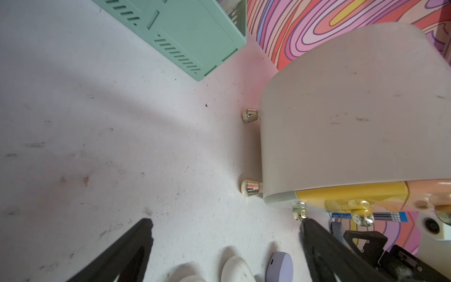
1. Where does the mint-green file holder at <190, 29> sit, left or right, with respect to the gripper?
left
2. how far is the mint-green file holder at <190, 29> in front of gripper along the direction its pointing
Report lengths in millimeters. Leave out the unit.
138
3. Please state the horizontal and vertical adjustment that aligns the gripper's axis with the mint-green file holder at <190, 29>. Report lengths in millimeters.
38 to the left, 109 up
